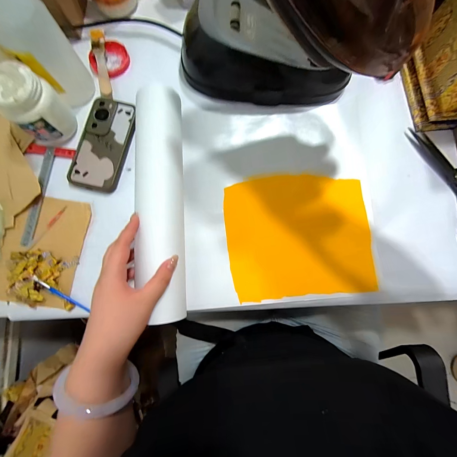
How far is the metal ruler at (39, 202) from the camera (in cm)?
36.0
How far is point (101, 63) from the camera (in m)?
0.388
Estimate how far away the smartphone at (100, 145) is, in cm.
37.4
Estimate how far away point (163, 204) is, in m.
0.290
